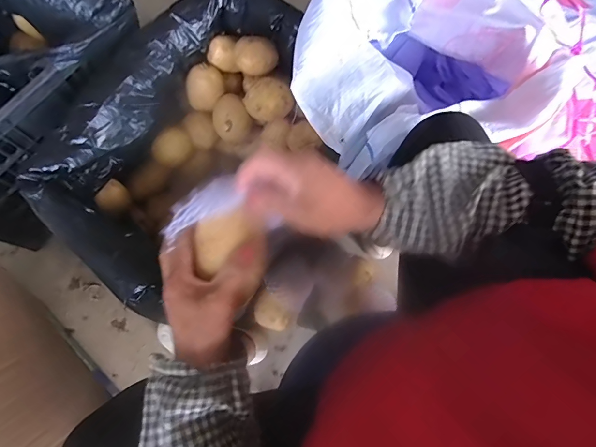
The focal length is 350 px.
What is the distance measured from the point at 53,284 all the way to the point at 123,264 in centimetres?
39.3

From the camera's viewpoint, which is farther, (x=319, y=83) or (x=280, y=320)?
(x=280, y=320)

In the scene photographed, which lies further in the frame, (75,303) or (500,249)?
(75,303)

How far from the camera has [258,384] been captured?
0.70 meters

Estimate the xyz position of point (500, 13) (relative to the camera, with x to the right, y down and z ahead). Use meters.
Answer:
(0.279, -0.289, 0.486)

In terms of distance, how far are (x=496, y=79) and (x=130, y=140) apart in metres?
0.61

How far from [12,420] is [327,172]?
1.605 feet

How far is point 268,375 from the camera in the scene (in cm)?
71.4

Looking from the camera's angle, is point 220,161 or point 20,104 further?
point 220,161

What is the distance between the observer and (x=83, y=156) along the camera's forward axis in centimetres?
52.9

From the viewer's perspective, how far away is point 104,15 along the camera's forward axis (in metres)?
0.57

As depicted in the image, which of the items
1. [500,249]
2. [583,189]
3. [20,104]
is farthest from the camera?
[20,104]

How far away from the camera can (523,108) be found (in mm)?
510

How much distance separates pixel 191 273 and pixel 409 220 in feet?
0.63

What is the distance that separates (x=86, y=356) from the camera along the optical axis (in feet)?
2.39

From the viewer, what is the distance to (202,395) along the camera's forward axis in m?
0.27

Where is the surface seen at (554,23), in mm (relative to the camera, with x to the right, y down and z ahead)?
(366, -285, 504)

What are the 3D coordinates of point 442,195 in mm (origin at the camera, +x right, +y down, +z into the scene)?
(116, -23, 282)

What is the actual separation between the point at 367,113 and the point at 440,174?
0.905 feet

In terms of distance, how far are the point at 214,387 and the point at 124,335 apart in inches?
22.02

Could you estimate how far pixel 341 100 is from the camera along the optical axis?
1.697 feet

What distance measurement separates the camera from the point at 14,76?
2.259ft

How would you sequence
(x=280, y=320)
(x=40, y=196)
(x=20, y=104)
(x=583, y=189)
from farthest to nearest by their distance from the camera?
(x=280, y=320) → (x=20, y=104) → (x=40, y=196) → (x=583, y=189)
